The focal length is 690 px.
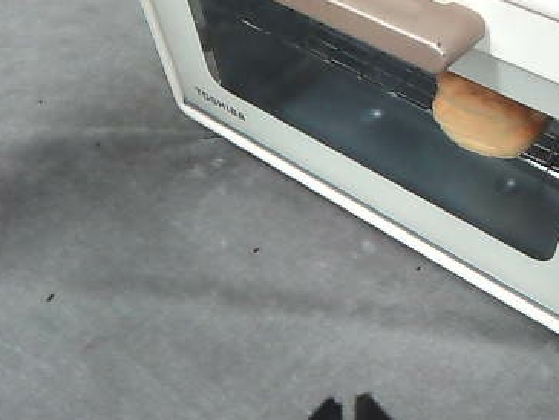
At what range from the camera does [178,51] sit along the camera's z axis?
432 millimetres

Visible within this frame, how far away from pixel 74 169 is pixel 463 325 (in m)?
0.280

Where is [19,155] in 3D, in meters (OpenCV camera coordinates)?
(-0.178, -0.037, 0.499)

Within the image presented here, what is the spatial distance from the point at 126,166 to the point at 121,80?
88 millimetres

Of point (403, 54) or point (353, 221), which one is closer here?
point (403, 54)

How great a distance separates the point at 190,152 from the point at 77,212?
8.3 cm

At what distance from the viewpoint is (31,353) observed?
39.9cm

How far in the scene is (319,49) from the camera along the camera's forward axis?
1.581 ft

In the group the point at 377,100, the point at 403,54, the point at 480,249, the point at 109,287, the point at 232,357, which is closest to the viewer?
the point at 403,54

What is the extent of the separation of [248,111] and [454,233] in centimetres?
15.0

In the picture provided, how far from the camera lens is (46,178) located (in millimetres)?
482

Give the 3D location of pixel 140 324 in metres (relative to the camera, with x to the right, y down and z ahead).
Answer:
(-0.079, 0.066, 0.402)

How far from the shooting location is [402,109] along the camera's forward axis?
441 mm

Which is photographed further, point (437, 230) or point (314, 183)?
point (314, 183)

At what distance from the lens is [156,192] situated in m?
0.463

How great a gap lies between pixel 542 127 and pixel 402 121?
0.146m

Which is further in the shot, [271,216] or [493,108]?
[271,216]

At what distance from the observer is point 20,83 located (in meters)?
0.547

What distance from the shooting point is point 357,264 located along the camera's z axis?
40.8 centimetres

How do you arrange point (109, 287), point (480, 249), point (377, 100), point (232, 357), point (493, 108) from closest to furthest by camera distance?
point (493, 108)
point (480, 249)
point (232, 357)
point (109, 287)
point (377, 100)

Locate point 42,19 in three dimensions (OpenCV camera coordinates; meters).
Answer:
(-0.191, -0.154, 0.595)

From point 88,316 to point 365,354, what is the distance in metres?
0.162

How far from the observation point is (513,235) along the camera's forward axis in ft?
1.065
